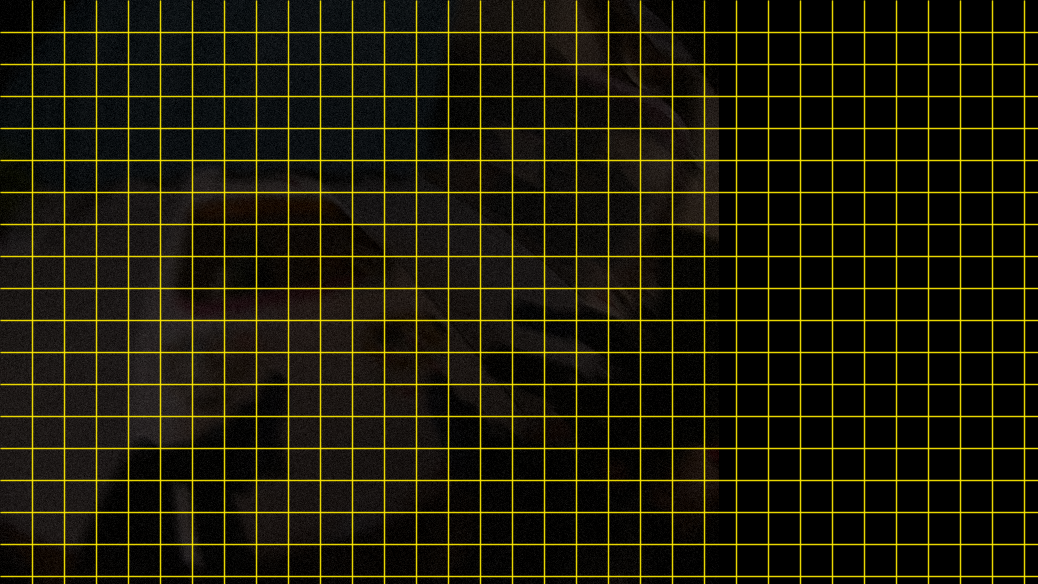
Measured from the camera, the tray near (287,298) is 266 mm away.
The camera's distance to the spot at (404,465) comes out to 166 mm.
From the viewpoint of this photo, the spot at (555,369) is 98 mm away.
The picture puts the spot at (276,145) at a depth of 516 mm.
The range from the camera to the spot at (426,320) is 287 mm.
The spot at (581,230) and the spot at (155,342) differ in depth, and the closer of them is the spot at (155,342).
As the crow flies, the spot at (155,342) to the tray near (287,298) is 138 mm.
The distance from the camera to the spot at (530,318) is 170 mm.
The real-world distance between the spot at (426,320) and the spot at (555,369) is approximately 190 mm.
